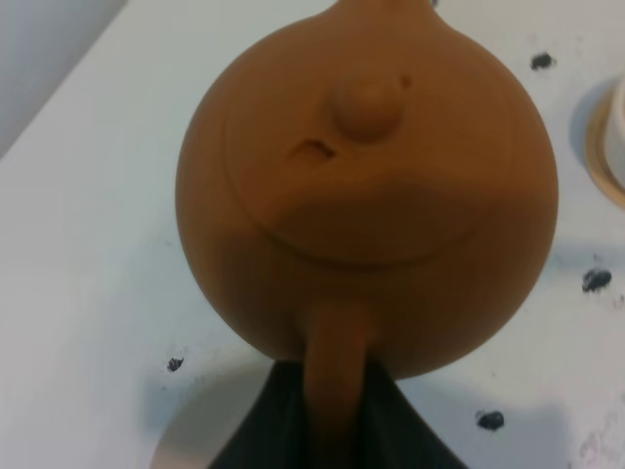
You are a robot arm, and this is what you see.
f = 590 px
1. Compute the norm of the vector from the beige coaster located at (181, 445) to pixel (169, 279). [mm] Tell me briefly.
Straight line: 84 millimetres.
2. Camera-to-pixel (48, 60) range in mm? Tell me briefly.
414 millimetres from the camera.
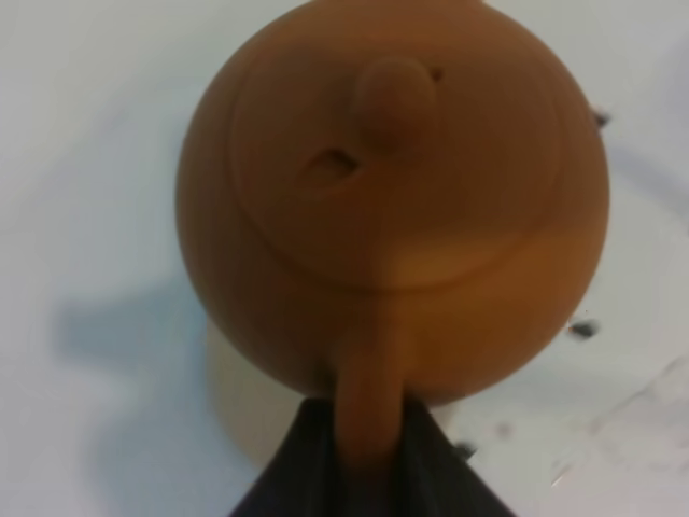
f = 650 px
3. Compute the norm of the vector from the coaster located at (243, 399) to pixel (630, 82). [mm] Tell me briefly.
Straight line: 214 millimetres.
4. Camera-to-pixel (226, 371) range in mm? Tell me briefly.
288 millimetres from the camera.
